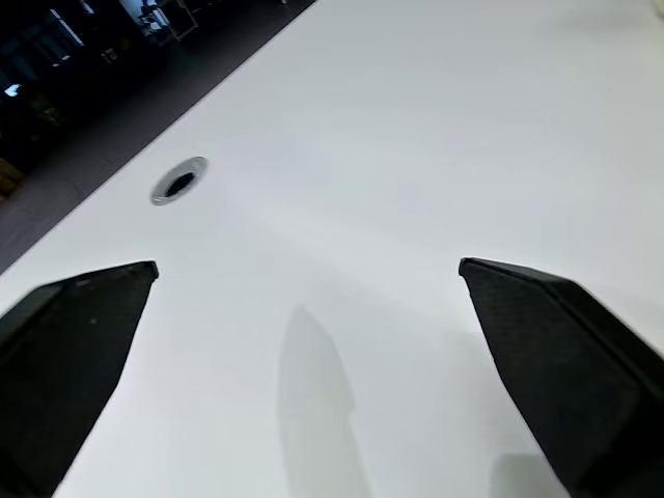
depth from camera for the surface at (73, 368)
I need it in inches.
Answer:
2.5 inches
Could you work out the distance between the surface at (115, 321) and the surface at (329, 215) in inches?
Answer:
5.3 inches
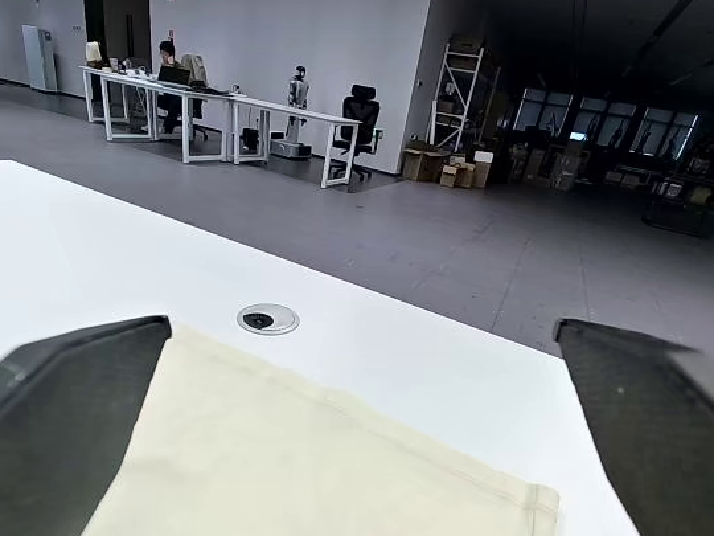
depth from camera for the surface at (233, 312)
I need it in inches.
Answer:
15.9 inches
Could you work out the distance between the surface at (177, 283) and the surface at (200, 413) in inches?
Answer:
8.4 inches
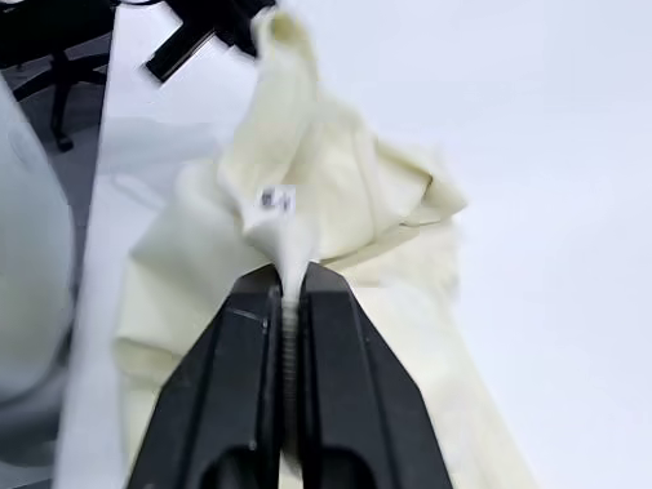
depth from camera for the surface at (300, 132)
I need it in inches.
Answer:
4.6 inches
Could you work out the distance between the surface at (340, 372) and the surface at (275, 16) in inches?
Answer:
4.1 inches
